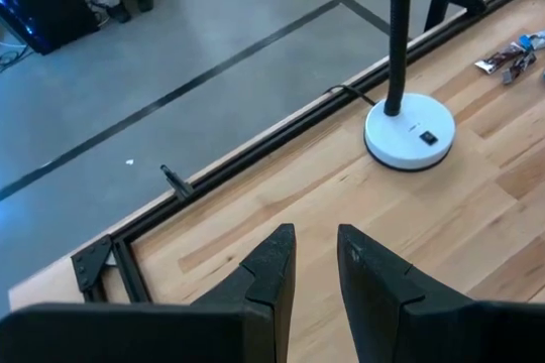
lateral/vertical alignment correction for the black frame rail seen at [108, 252] -> 26.8 cm to the left and 19.4 cm down to line up with the black frame rail seen at [108, 252].
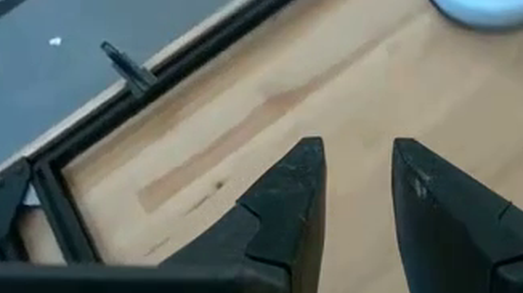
lateral/vertical alignment correction for the black frame rail -> 26.8 cm to the left and 19.6 cm down to line up with the black frame rail.
